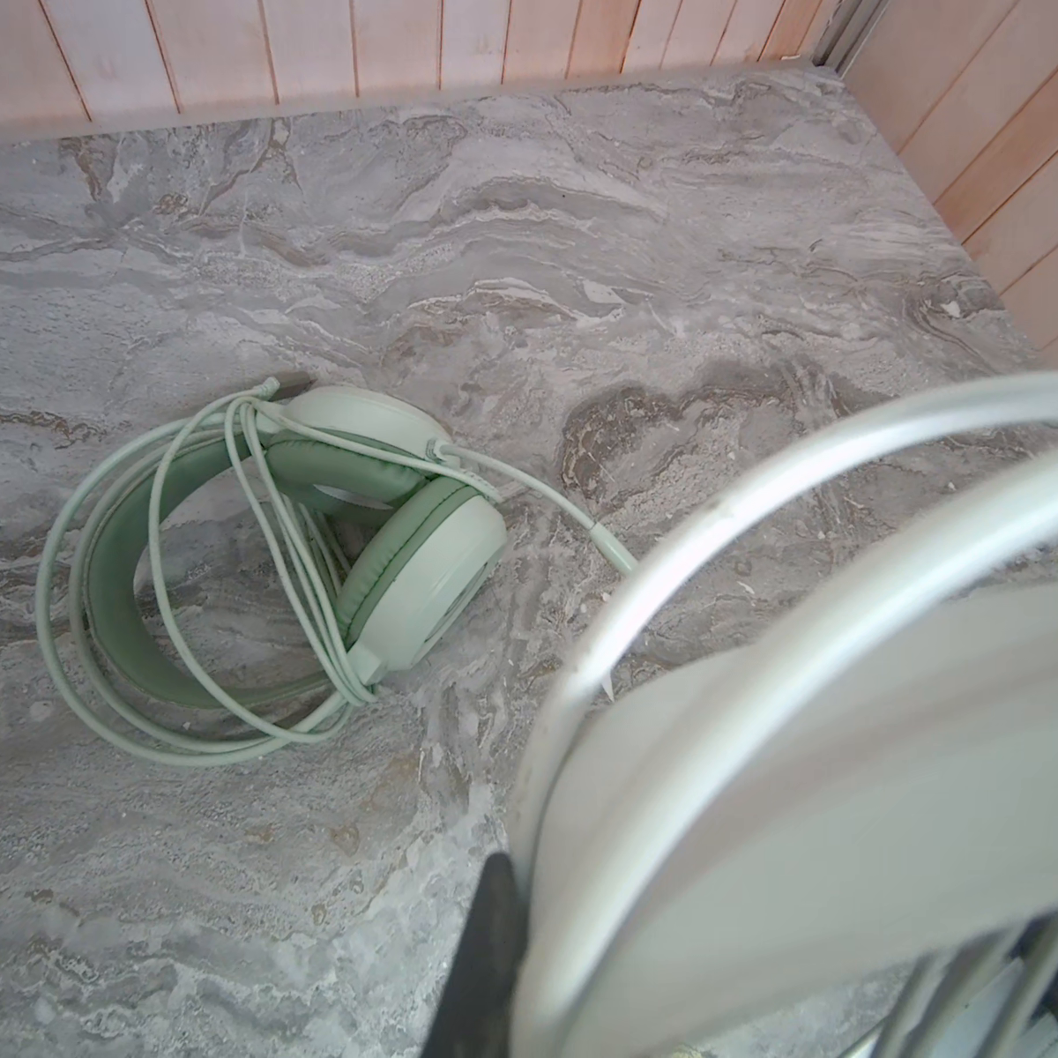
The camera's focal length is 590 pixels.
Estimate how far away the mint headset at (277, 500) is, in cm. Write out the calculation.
True size ~ 16.6 cm
Opposite edges: (221, 398), (377, 681)
Apparent size = sqrt((377 - 221)**2 + (681 - 398)**2) = 323 px
Depth = focal length * true size / apparent size = 590 * 16.6 / 323 = 30.3 cm
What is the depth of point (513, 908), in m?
0.079
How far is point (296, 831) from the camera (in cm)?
31.1
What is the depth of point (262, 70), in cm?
48.6
